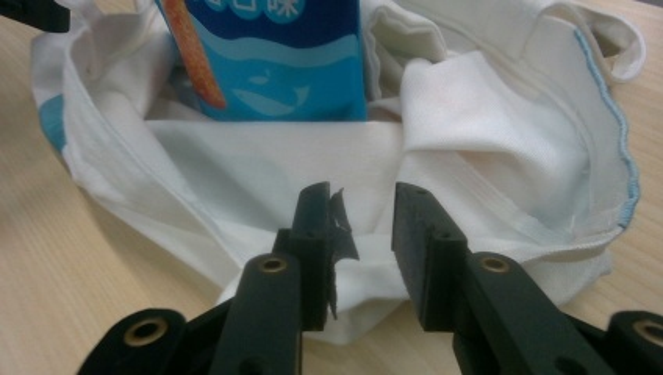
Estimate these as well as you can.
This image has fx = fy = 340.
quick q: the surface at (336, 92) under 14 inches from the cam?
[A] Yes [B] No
[A] Yes
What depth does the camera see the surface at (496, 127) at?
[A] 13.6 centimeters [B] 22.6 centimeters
[A] 13.6 centimeters
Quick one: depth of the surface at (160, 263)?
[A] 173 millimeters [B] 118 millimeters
[A] 173 millimeters
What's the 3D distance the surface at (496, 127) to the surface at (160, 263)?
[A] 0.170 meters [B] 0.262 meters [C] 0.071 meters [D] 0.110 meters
[A] 0.170 meters
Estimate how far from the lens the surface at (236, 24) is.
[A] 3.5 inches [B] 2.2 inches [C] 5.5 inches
[C] 5.5 inches
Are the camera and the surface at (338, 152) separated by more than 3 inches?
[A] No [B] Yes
[B] Yes
